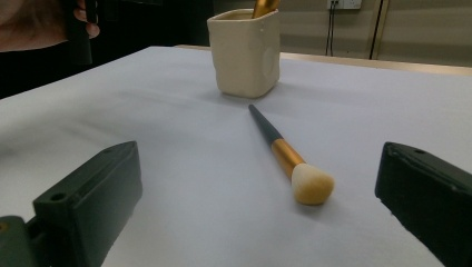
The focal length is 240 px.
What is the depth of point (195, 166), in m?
0.246
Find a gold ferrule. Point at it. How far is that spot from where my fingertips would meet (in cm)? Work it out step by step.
Where the fingertips would meet: pixel (254, 151), depth ~ 11.2 cm
Gold ferrule: pixel (288, 158), depth ~ 21.6 cm
Ahead = object depth - fingertip depth = 21.6 - 11.2 = 10.4 cm
Right of the fingertips ~ 3.9 cm
Down from the fingertips ~ 1.4 cm
Straight-line distance = sqrt(ahead**2 + right**2 + down**2) = sqrt(10.4**2 + 3.9**2 + 1.4**2) = 11.2 cm
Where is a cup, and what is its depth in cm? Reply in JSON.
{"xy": [245, 37], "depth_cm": 29.9}
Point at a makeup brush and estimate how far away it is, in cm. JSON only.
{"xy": [312, 181], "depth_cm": 17.9}
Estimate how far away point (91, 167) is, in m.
0.068
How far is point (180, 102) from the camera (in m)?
0.372
